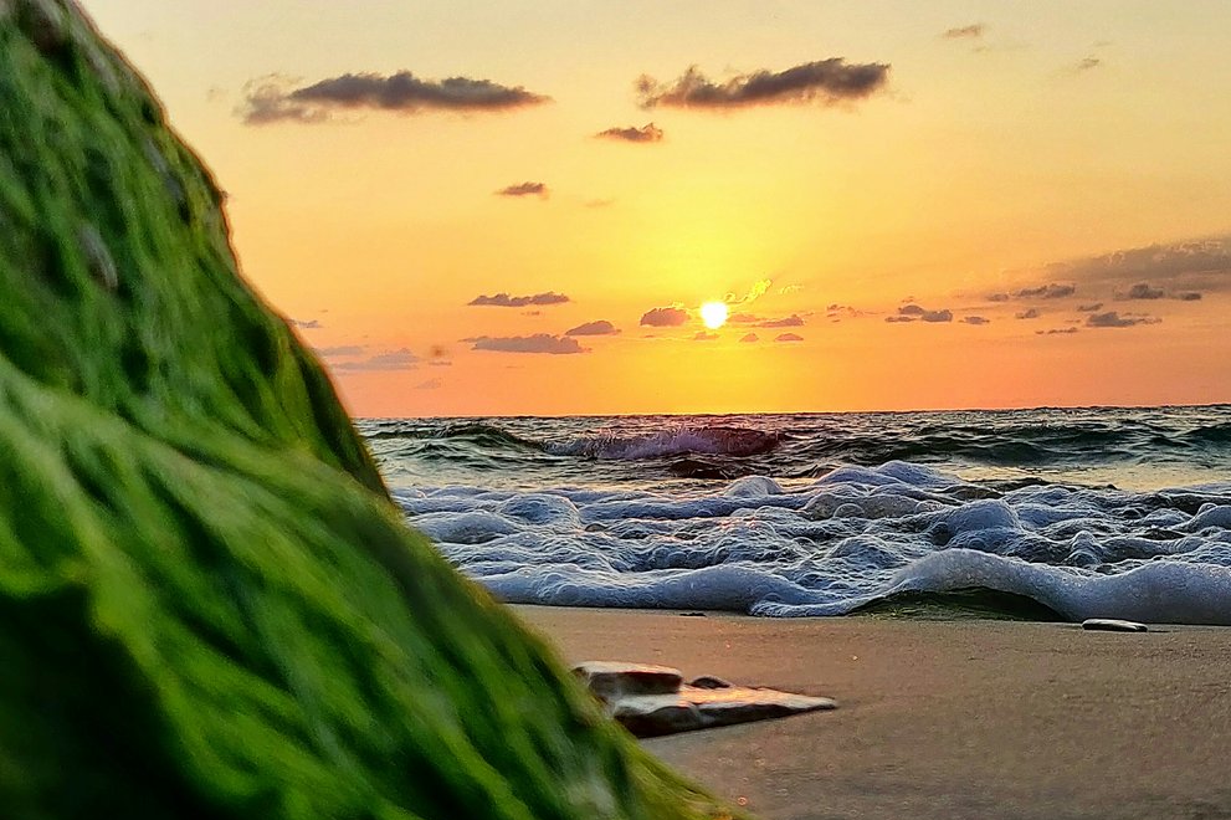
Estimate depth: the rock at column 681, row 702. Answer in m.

2.51

